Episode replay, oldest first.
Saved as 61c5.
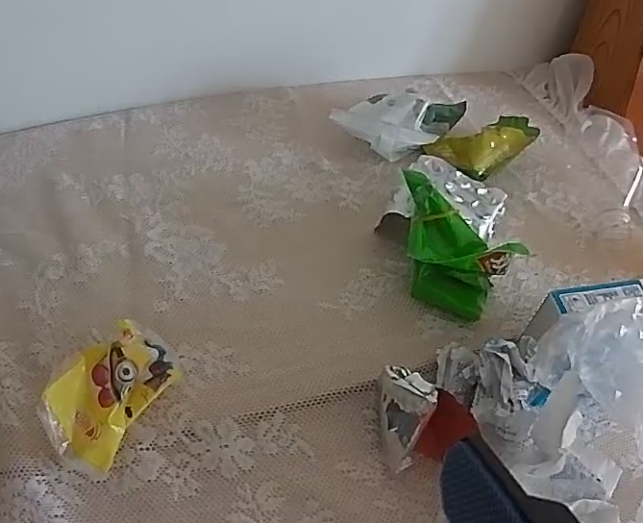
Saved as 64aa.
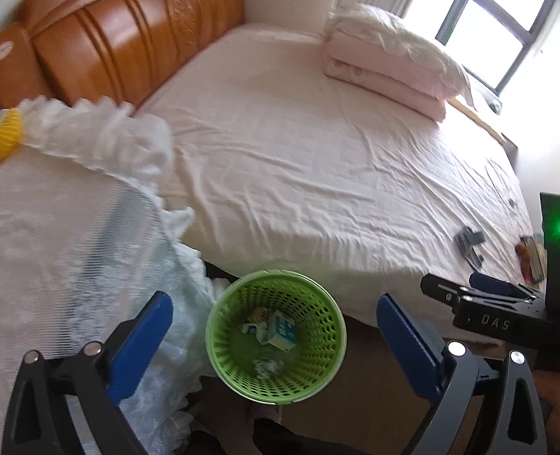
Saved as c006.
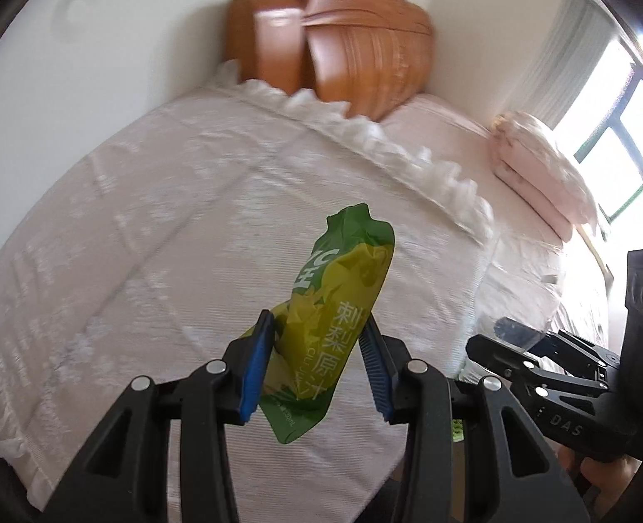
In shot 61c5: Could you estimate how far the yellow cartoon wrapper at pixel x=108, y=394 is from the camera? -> Approximately 264 mm.
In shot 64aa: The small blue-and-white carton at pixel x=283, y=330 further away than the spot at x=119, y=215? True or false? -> True.
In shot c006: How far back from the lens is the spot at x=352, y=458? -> It's 162 mm away.
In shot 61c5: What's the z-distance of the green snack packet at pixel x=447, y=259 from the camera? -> I'd say 347 mm.
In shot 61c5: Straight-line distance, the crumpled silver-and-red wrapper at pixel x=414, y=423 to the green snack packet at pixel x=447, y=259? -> 105 mm
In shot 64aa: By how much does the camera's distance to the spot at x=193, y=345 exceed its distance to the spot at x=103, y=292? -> Close to 254 mm.
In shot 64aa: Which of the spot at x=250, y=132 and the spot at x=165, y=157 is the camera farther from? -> The spot at x=250, y=132 lies farther out.
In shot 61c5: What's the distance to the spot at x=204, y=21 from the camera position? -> Close to 441 mm.
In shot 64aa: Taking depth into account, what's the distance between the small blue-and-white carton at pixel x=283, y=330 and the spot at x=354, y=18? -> That's roughly 1154 mm.
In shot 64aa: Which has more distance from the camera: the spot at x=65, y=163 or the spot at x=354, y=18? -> The spot at x=354, y=18 lies farther out.
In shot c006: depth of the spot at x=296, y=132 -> 332 mm, roughly.
